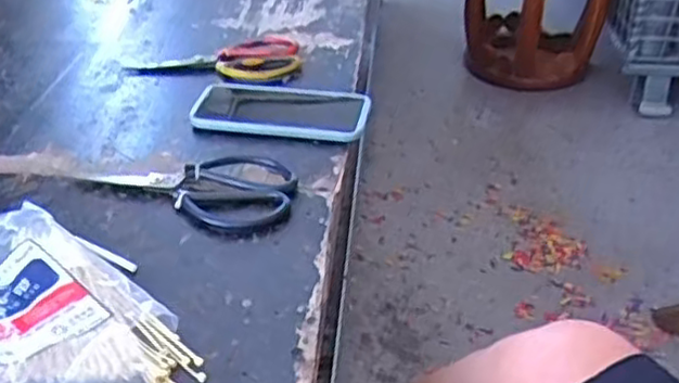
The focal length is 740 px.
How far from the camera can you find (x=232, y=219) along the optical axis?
0.591 meters

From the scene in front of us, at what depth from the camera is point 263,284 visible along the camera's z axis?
532 mm

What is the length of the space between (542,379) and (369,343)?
73.8 centimetres

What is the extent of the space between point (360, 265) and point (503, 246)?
269 millimetres

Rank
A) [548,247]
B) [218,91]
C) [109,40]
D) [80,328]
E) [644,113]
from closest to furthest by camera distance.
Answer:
[80,328] < [218,91] < [109,40] < [548,247] < [644,113]

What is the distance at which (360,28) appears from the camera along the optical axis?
0.877 m

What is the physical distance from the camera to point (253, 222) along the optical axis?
587mm

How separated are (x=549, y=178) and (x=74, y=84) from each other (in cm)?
104.9

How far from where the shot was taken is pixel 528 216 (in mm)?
1472

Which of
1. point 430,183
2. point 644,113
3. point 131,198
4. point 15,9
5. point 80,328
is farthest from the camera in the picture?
point 644,113

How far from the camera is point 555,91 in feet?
5.995

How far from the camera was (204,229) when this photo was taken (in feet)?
1.917

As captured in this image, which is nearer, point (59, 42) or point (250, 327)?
point (250, 327)

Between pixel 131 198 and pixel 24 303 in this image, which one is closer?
pixel 24 303

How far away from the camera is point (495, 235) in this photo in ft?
4.658

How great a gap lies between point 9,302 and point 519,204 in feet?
3.807

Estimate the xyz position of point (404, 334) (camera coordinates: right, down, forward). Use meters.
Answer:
(0.105, 0.237, 1.240)

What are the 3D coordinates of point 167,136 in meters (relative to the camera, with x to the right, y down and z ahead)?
(-0.164, -0.053, 0.696)

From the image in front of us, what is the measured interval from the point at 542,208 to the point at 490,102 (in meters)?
0.364

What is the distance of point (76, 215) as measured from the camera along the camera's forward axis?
1.960 feet

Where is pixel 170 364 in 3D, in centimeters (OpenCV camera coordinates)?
(-10.8, 11.1, 46.5)

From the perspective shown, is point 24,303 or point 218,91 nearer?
point 24,303

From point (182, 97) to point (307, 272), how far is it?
0.306 meters
